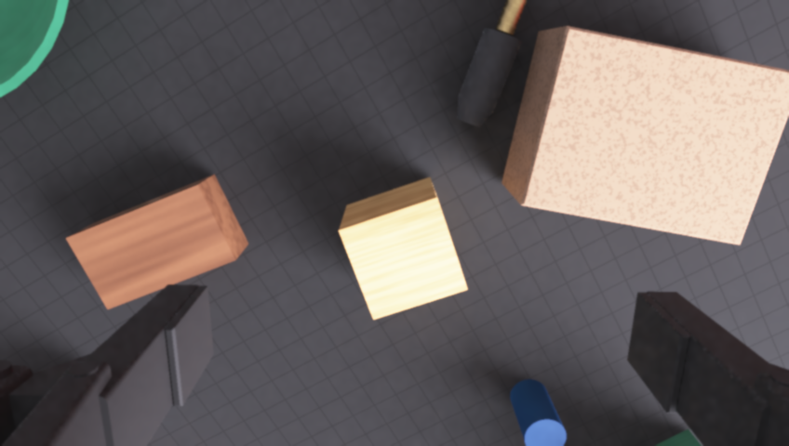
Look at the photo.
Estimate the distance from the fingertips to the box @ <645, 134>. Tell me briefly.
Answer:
0.091 meters, roughly.
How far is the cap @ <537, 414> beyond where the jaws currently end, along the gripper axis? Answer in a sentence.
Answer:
The cap @ <537, 414> is 0.050 meters ahead.
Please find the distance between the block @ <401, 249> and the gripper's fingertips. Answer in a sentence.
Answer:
It measures 0.043 meters.
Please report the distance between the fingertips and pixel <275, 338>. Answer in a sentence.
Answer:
The fingertips are 0.103 meters from pixel <275, 338>.
